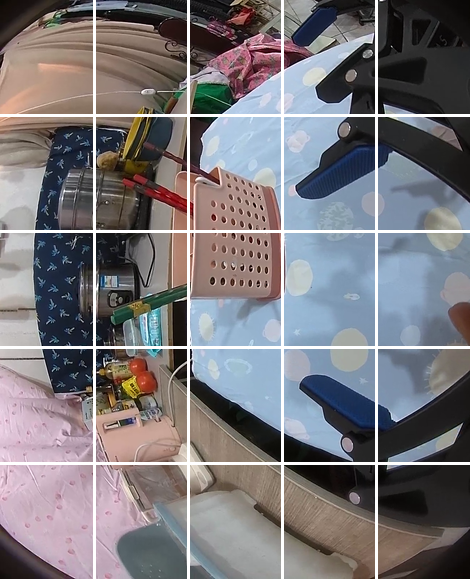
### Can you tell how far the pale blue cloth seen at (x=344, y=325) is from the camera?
244 millimetres

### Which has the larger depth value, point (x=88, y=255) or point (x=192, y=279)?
point (x=88, y=255)

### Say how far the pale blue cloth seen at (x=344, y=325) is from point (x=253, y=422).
306 millimetres

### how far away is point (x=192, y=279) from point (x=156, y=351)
519 millimetres

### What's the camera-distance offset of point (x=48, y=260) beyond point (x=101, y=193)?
153 millimetres

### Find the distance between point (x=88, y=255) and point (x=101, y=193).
442 millimetres

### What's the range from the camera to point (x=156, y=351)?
662 millimetres

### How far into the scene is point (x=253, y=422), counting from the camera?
410 millimetres

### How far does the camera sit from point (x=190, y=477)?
410 millimetres

